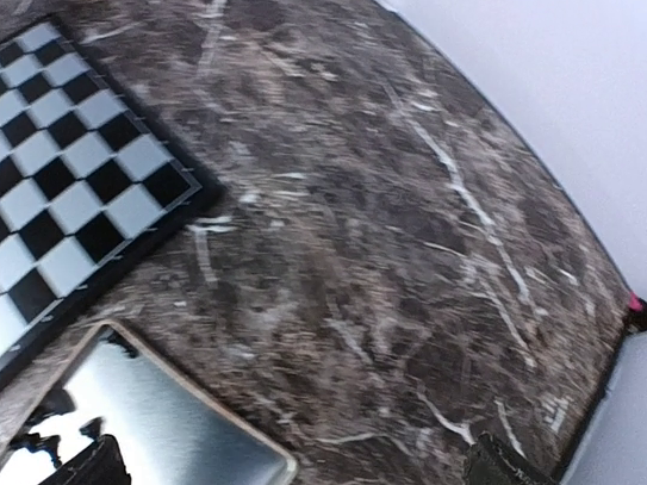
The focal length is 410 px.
**Question:** Where along the depth axis is the point at 155,261, counting from the camera? Measure in m. Tell me briefly.
**Answer:** Depth: 0.279 m.

**Question:** Where along the depth axis is the point at 623,95, counting from the camera? Measure in m. Tell me briefly.
**Answer:** Depth: 0.355 m.

**Question:** Where along the depth axis is the point at 478,350, counting from the camera? Measure in m. Tell me briefly.
**Answer:** Depth: 0.339 m.

**Question:** Where along the depth axis is the point at 160,23, counting from the camera? Measure in m. Tell me briefly.
**Answer:** Depth: 0.356 m.

**Question:** Where along the depth axis is the point at 356,287, counting from the camera? Measure in m. Tell me briefly.
**Answer:** Depth: 0.322 m.

**Question:** Where along the depth axis is the point at 53,292, counting from the camera? Measure in m. Tell me briefly.
**Answer:** Depth: 0.232 m.

**Question:** What is the distance between the point at 356,287 and the point at 155,261, measured point to point? Measure in m. Tell me briefly.
**Answer:** Roughly 0.156 m in a straight line.

